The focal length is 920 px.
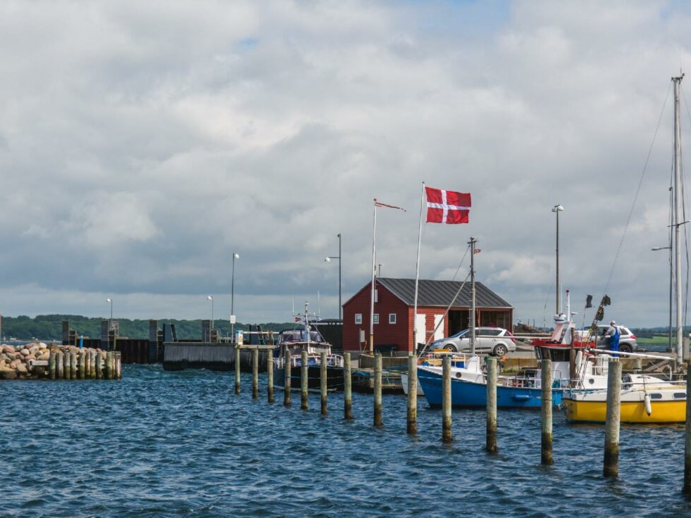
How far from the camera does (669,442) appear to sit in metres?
32.2

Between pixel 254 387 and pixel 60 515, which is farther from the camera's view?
pixel 254 387

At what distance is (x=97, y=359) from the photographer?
66325 mm

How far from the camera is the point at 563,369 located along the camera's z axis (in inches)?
1582

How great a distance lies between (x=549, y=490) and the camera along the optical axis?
23.8 m

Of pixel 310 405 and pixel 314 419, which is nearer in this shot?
pixel 314 419

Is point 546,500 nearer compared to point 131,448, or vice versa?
point 546,500

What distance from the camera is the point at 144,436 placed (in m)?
36.0

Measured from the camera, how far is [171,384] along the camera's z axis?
67645 mm

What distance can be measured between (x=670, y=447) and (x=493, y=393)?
8021 millimetres

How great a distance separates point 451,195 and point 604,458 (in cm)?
2850

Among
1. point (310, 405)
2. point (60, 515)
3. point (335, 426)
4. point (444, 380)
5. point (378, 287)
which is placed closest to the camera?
point (60, 515)

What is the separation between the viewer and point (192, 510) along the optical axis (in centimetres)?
2199

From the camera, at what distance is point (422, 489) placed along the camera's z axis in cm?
2413

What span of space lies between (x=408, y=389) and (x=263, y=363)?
42704mm

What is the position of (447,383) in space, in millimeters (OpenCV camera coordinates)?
(3275, 4010, 29590)

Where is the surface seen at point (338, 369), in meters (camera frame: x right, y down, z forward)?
(-0.41, 6.42, 53.76)

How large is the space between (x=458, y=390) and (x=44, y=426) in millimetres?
18213

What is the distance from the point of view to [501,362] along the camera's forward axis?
50533 mm

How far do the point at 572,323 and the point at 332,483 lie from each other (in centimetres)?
1878

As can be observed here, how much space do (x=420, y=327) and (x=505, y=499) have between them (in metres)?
49.5

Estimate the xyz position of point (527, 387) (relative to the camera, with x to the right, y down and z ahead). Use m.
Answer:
(8.35, 5.91, 42.35)

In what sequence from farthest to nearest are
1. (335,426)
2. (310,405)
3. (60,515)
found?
1. (310,405)
2. (335,426)
3. (60,515)
